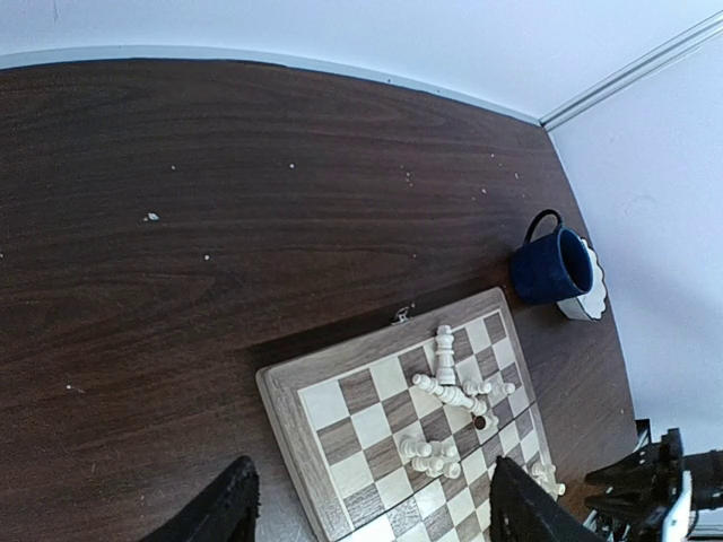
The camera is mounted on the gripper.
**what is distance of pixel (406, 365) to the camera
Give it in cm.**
It's roughly 32.2cm from the lens.

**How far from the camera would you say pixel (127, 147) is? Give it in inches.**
That's 10.2in.

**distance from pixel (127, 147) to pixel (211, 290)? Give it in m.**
Estimated: 0.144m.

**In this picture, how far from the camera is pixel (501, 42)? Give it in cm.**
Somewhere near 46.4cm.

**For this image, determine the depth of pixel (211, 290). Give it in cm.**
About 27.3cm.

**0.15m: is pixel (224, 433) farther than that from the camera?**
Yes.

